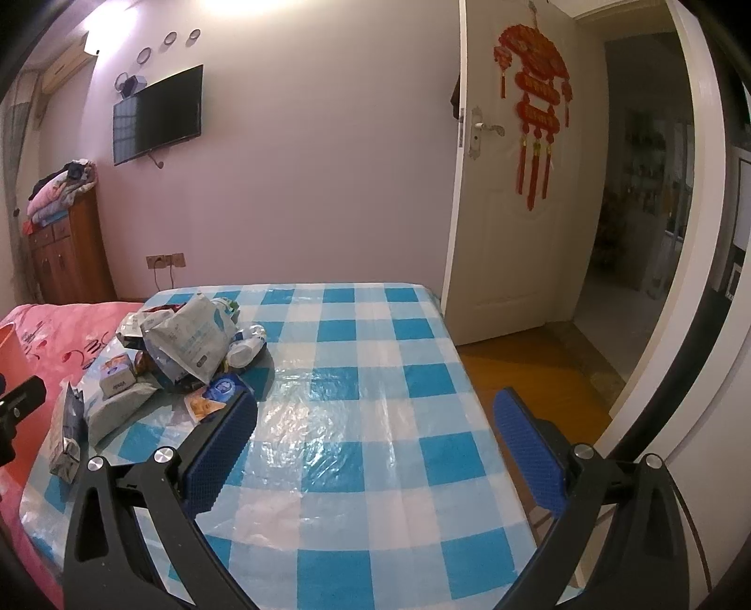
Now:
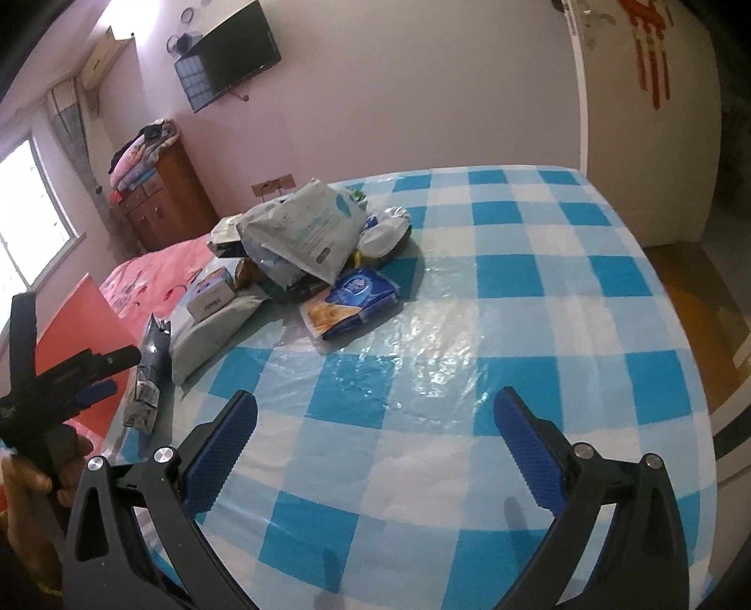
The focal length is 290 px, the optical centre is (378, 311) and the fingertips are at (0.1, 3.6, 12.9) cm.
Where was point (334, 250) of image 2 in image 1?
[210, 358]
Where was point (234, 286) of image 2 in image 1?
[134, 372]
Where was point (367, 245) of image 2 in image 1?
[233, 356]
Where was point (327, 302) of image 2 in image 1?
[203, 397]
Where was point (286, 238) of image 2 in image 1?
[176, 345]
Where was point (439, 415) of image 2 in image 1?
[278, 478]
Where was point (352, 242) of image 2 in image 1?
[223, 352]
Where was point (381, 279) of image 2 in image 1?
[241, 383]
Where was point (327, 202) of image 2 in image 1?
[207, 316]
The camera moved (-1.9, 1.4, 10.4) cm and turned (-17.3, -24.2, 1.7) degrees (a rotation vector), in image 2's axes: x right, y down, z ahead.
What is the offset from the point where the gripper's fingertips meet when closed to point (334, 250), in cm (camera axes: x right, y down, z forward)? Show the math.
Match in image 1: (210, 358)
Lens distortion: too large to triangulate
Estimated depth ~ 26.3 cm
Right of the camera = (x - centre x) * depth / focal length = (334 - 378) * 26.3 / 290 = -4.0 cm
Down from the camera = (y - centre y) * depth / focal length = (250 - 311) * 26.3 / 290 = -5.5 cm
From the fingertips = (right, down, depth) - fingertips = (-4.0, -5.5, 26.3) - (0.1, 3.6, 12.9) = (-4.1, -9.1, 13.4) cm
Between the fingers? no
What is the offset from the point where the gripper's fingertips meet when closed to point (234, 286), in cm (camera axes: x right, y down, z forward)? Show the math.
Match in image 1: (134, 372)
Lens distortion: too large to triangulate
Estimated depth ~ 29.3 cm
Right of the camera ~ -15.9 cm
Down from the camera ~ -2.8 cm
From the fingertips = (right, down, depth) - fingertips = (-15.9, -2.8, 29.3) - (0.1, 3.6, 12.9) = (-16.0, -6.4, 16.4) cm
Between the fingers? no
